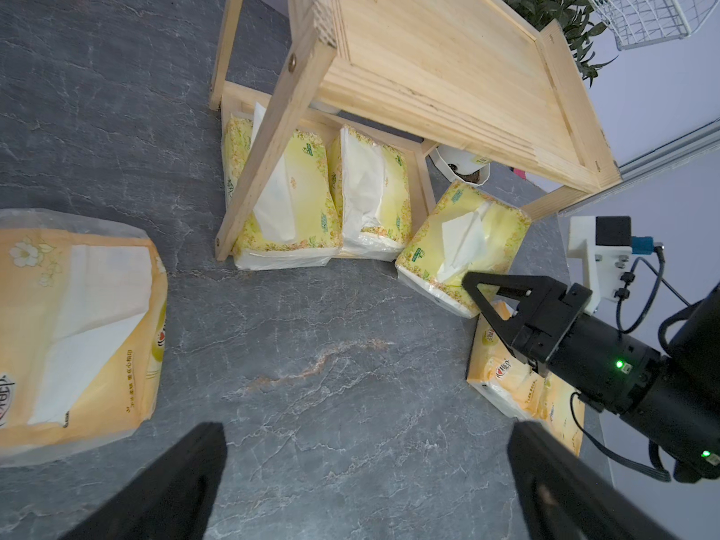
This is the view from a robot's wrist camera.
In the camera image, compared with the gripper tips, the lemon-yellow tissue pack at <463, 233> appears higher.
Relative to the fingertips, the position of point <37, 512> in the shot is lower.
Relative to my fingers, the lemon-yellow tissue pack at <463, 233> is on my right.
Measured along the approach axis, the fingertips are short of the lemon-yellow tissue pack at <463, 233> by 23 cm.
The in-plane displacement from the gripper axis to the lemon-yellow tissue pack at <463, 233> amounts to 11 cm right and 3 cm down.
